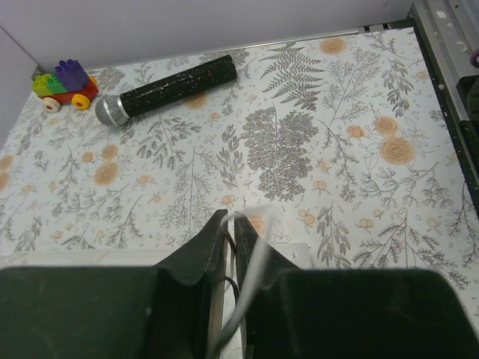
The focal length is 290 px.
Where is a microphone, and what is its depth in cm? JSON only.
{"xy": [114, 110], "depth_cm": 44.7}
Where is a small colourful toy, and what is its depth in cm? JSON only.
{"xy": [67, 85], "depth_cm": 49.6}
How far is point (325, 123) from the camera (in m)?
0.40
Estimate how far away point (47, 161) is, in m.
0.48
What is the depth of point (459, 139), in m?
0.35
